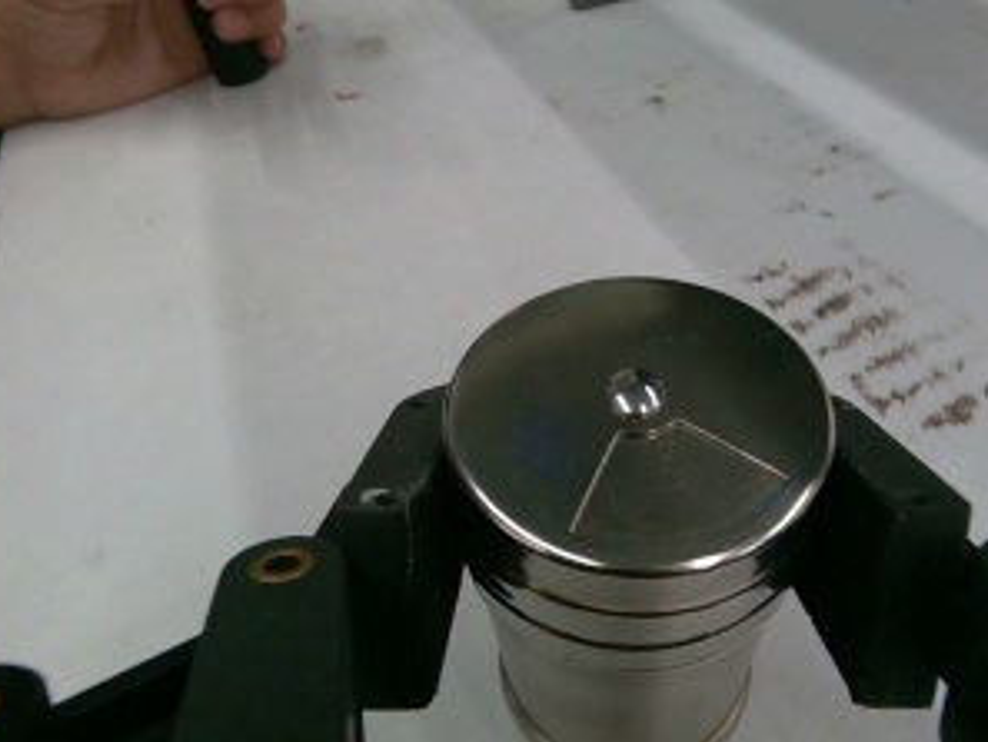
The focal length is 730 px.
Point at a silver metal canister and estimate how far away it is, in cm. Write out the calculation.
Position in the image: (637, 404)
Opposite edges: (453, 466), (780, 581)
Size in the image = √((780 - 453)² + (581 - 466)²) = 347 px
Real size ≈ 3.6 cm
Depth = focal length × real size / size in the image = 730 × 3.6 / 347 = 7.6 cm
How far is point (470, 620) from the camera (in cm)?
14.9
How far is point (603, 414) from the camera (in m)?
0.079
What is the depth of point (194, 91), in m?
0.339
